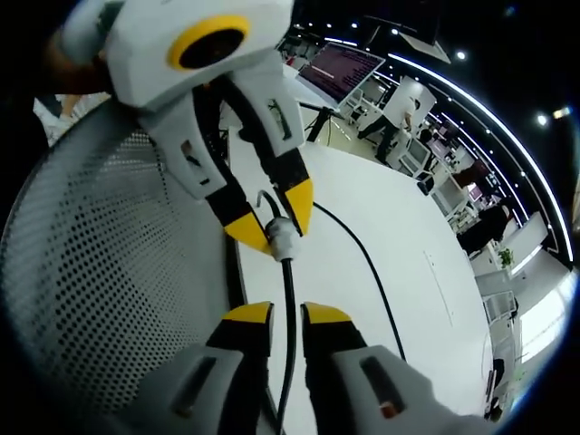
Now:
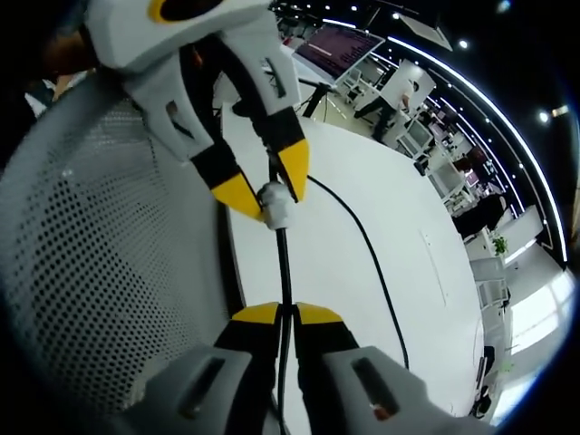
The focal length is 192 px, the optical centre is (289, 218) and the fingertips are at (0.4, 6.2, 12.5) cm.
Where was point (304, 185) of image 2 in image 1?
[308, 220]
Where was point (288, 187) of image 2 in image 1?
[293, 222]
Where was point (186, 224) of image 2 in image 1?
[195, 245]
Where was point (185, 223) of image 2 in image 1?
[194, 244]
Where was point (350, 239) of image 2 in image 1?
[352, 262]
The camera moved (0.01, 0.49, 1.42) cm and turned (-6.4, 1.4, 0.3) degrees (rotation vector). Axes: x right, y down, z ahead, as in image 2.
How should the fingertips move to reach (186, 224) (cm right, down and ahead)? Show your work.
Match in image 1: (195, 245)
Lens distortion: small
With the camera's turn undone = (195, 245) rotated by (6.4, -1.4, -0.3) degrees = (190, 224)
Disparity in x = 190 - 186 = 4 px, too small to triangulate
Depth by eye ≈ 24.5 cm
Right of the camera ≈ -14.7 cm
Down from the camera ≈ 0.8 cm
Offset = (right, down, depth) - fingertips = (-14.7, 0.8, 24.5) - (0.4, 6.2, 12.5) = (-15.1, -5.4, 12.0) cm
Would closing now pinch that exact spot? no
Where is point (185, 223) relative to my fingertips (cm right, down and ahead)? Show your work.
Match in image 1: (194, 244)
Lens distortion: small
With the camera's turn undone = (194, 244) rotated by (6.4, -1.4, -0.3) degrees = (189, 223)
Disparity in x = 189 - 185 = 4 px, too small to triangulate
Depth by eye ≈ 24.4 cm
Right of the camera ≈ -14.8 cm
Down from the camera ≈ 0.6 cm
Offset = (right, down, depth) - fingertips = (-14.8, 0.6, 24.4) - (0.4, 6.2, 12.5) = (-15.2, -5.6, 11.9) cm
Would closing now pinch that exact spot? no
